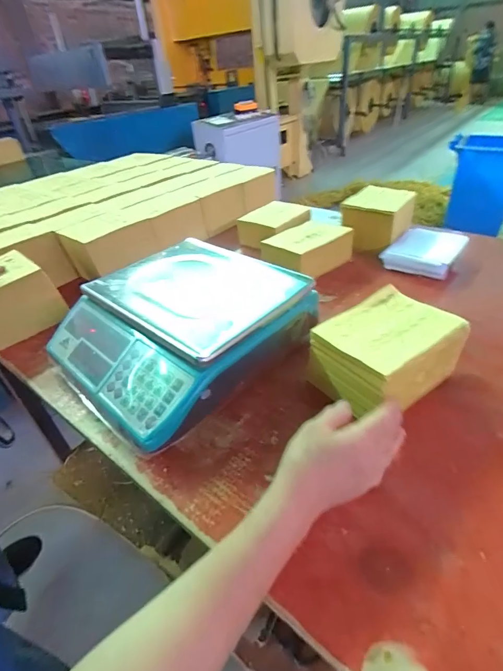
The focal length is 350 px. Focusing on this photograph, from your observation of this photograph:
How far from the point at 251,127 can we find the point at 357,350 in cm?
256.5

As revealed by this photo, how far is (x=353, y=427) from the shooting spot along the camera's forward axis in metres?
0.33

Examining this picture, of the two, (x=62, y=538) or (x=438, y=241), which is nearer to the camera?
(x=438, y=241)

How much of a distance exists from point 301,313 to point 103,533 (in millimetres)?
1115

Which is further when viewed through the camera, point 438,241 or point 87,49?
point 87,49

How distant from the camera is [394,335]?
42.7 centimetres

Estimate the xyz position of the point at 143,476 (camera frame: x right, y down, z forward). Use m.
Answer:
(-0.123, 0.160, 0.395)

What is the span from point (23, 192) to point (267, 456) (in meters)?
1.02

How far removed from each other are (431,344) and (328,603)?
28.2cm

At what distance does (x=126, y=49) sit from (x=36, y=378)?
8.110 ft

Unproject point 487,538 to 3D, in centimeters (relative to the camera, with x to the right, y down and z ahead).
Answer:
(21.4, 18.4, 31.6)

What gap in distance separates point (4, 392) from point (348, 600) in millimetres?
1469

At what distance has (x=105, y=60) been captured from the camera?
2102 mm

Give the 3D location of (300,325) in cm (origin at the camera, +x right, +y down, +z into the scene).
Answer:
(7.6, -1.5, 53.7)

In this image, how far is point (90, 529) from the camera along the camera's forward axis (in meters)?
1.17

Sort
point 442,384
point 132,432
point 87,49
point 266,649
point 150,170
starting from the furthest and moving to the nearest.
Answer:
point 87,49
point 150,170
point 266,649
point 442,384
point 132,432

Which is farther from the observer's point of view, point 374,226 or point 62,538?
point 62,538

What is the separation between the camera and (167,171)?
107.2 centimetres

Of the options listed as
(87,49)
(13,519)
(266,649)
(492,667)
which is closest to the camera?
(492,667)

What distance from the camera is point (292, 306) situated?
1.616ft

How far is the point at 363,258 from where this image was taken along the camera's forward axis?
0.78 meters

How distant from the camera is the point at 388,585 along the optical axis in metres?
0.29

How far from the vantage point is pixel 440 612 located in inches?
10.96
